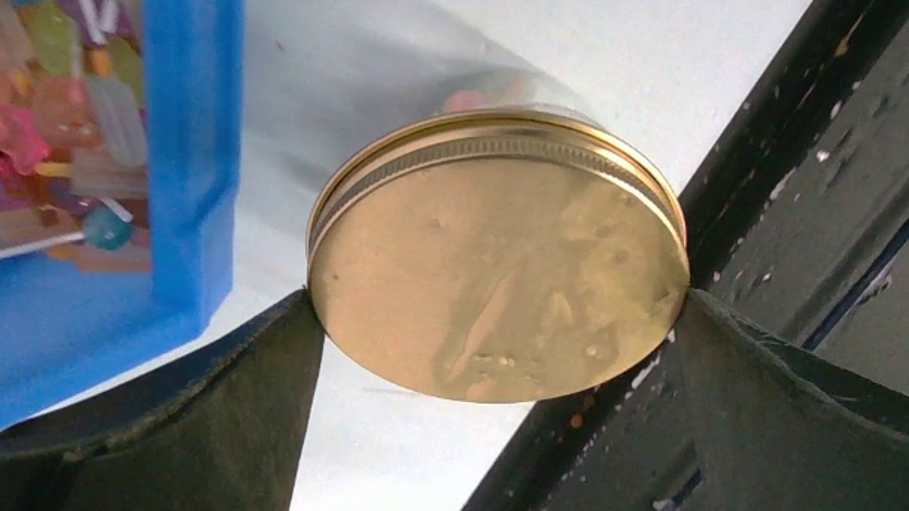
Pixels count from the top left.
In the camera image, is the gold lid up or down from the blue bin at (5,332)?
(A) down (B) up

(B)

Which direction, right or left, gets the blue bin at (5,332) over to the gold lid?
(A) left (B) right

(B)

